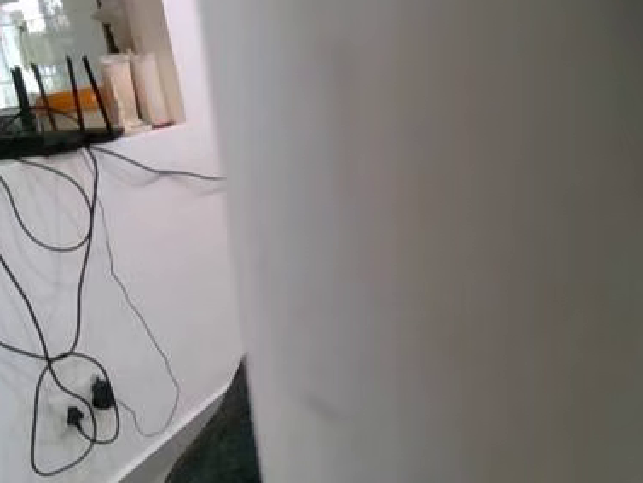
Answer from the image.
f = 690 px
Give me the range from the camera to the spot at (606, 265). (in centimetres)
4.9 cm
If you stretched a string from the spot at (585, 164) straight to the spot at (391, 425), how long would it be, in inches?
1.1 in
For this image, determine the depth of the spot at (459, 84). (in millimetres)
50 mm
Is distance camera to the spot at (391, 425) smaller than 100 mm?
yes
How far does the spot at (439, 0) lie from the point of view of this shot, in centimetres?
4.9 cm
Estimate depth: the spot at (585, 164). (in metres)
0.048 m
